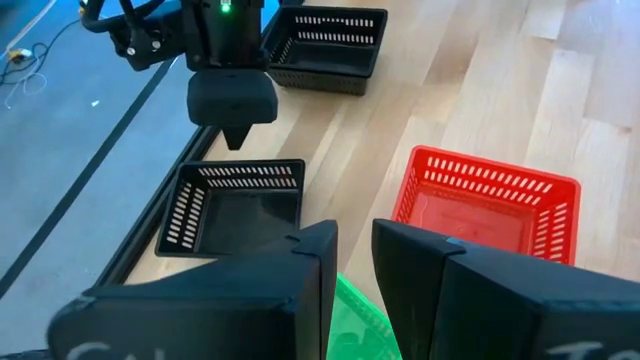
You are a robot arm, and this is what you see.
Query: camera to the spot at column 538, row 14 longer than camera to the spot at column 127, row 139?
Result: No
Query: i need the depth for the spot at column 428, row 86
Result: 431 millimeters
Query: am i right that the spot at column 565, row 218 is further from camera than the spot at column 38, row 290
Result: No
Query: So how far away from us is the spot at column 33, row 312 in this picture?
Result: 1338 millimeters
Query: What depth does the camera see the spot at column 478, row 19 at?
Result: 466 millimeters
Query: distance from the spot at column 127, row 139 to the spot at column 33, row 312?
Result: 849 millimeters
